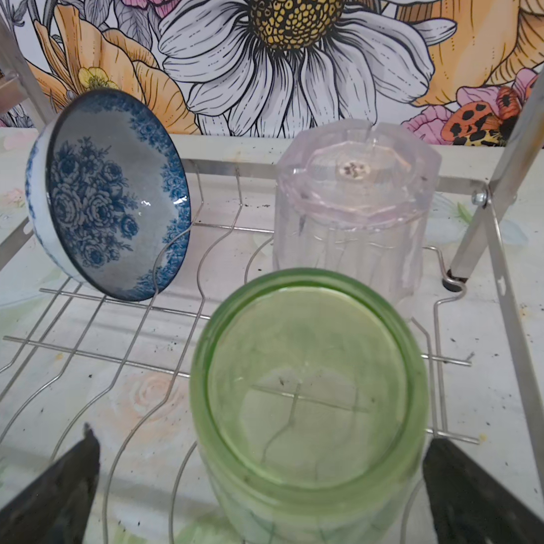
the blue-and-white bowl at [107, 188] relative offset (hand frame) (centimetres): 10.9 to the left, 2.6 up and 18.0 forward
tool tip to the green tumbler at [336, 445] (centimetres): 2.8
